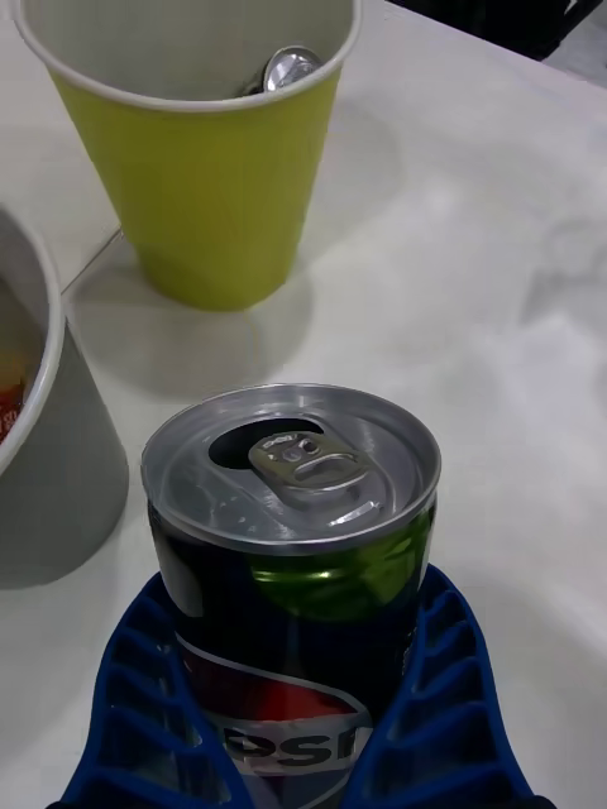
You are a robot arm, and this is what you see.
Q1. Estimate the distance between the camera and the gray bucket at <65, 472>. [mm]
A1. around 249 millimetres

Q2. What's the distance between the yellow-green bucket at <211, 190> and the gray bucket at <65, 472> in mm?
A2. around 199 millimetres

